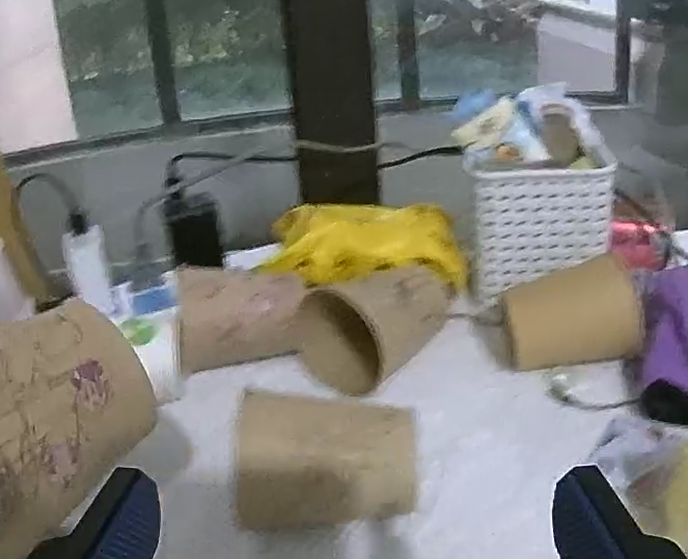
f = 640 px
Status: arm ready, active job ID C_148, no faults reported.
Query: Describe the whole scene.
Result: Several brown, cup-shaped objects lie on their sides on a white surface in front of a window. Behind them are dark and white plugged-in devices, cables and assorted clutter. Two dark gripper tips show at the bottom corners.
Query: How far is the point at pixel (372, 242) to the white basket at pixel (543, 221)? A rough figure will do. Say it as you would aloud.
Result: Twelve centimetres
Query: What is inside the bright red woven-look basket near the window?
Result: The basket is white; it holds crumpled wrappers or packets.
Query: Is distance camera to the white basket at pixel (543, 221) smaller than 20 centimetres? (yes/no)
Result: No
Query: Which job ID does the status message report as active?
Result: C_148
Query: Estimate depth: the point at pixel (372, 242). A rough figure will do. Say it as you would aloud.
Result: Forty-four centimetres
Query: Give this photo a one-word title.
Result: Clutter
